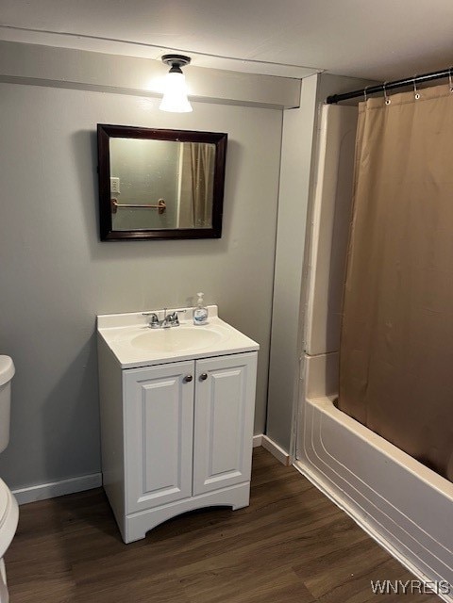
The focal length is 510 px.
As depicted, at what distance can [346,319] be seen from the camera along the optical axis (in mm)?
2402

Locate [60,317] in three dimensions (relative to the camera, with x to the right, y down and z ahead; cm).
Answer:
(-75, 7, 229)

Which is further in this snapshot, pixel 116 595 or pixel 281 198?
pixel 281 198

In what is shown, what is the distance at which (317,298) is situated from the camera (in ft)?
8.35

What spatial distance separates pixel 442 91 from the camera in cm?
186

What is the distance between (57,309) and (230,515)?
1246 millimetres

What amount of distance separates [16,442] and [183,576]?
3.16 feet

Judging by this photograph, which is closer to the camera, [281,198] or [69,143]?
[69,143]

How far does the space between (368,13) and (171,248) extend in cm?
131

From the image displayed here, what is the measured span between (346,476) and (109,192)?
1.71 meters

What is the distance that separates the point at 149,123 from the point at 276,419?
1677 mm

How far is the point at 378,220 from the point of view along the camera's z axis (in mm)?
2184

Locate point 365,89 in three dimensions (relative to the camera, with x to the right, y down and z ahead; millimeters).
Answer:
(602, -920, 2184)

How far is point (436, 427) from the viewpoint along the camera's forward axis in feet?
6.64

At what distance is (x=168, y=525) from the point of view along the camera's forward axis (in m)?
2.28

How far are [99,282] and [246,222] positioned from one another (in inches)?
31.5

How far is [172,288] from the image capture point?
249 centimetres

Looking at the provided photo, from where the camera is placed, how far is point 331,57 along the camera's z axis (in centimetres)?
200

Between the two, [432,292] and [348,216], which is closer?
[432,292]

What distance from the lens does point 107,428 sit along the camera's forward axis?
234 centimetres

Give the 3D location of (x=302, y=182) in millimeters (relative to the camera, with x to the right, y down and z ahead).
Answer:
(366, -576, 2438)
